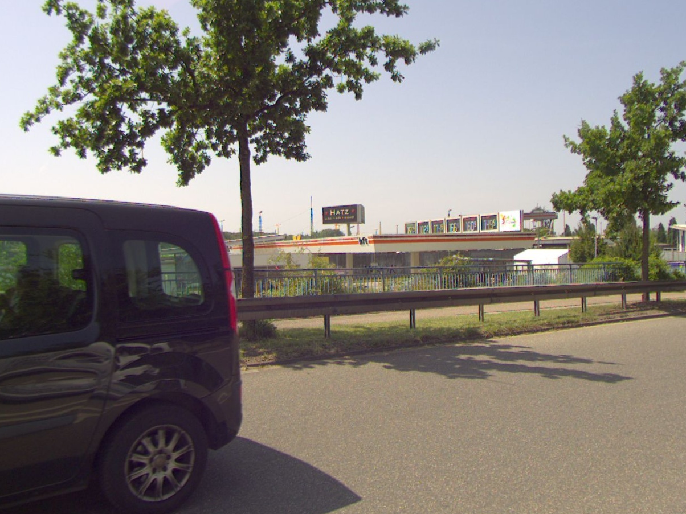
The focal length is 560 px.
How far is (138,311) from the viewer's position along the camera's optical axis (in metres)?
3.35

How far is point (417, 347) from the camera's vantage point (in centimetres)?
876

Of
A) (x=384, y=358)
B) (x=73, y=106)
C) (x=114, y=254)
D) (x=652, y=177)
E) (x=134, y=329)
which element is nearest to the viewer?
(x=134, y=329)

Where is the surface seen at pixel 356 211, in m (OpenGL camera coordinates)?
(0.85, 2.98, -38.23)

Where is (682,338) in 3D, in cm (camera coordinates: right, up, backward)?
(598, -139, -1041)

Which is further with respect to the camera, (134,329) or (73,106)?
(73,106)

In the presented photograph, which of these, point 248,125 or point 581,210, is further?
point 581,210

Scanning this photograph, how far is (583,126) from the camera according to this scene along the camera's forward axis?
17313 millimetres

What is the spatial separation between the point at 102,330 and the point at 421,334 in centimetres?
708

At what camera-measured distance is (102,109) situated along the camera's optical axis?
327 inches

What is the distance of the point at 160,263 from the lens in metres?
3.26

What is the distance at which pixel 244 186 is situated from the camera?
9.04m

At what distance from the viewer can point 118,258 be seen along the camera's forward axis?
338 centimetres

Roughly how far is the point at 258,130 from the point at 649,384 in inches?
274

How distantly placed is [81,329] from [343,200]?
118ft

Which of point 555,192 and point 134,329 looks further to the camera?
point 555,192

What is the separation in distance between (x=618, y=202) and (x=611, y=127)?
2553 millimetres

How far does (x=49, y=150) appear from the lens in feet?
28.6

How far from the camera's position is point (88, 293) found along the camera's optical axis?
13.1ft

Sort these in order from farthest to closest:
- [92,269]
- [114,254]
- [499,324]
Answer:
[499,324]
[92,269]
[114,254]

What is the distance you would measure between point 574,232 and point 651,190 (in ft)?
167

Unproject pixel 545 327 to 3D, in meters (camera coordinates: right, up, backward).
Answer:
(3.96, -1.33, -11.37)

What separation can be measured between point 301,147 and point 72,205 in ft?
20.9
